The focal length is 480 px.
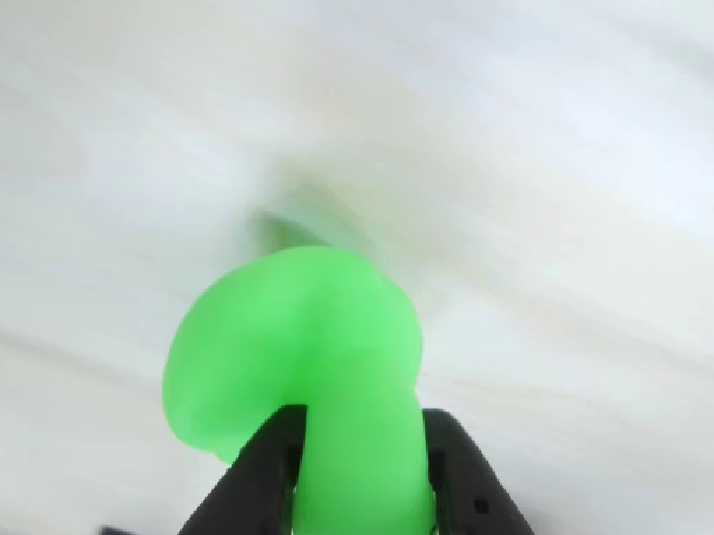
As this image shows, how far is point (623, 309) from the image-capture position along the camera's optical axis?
162 millimetres

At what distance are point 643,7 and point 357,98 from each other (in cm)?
7.8

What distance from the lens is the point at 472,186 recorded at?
5.84 inches

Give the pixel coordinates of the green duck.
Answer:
(309,390)

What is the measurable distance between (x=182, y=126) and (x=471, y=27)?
0.085m

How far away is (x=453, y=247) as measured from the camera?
155mm

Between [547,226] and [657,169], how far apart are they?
3.3 cm

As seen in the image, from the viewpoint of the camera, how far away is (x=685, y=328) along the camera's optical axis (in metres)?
0.164

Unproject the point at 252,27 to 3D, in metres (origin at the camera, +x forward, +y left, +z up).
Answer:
(0.133, 0.029, 0.066)

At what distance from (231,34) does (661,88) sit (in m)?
0.120

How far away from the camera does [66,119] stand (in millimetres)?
140

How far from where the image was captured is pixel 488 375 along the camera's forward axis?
0.169 m

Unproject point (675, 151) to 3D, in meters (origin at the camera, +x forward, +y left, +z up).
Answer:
(0.147, -0.091, 0.033)

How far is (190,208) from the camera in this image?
0.148 metres

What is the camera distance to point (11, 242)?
0.492ft
